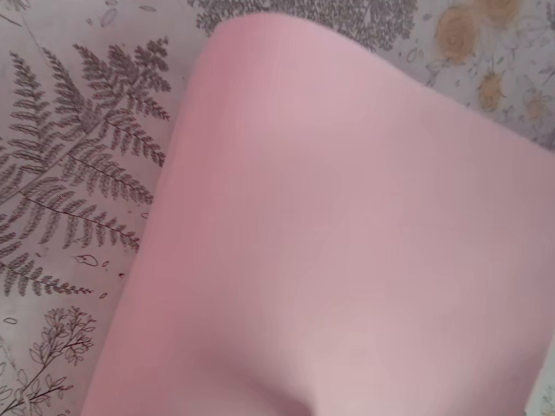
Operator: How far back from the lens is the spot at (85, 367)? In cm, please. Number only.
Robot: 14.3
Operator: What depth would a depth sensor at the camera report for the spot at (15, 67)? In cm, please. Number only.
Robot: 13.1
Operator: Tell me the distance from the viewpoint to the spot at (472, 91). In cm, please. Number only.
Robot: 25.8
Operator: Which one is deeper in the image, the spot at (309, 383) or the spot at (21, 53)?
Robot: spot at (21, 53)
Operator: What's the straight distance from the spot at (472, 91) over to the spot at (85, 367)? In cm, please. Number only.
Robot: 25.7
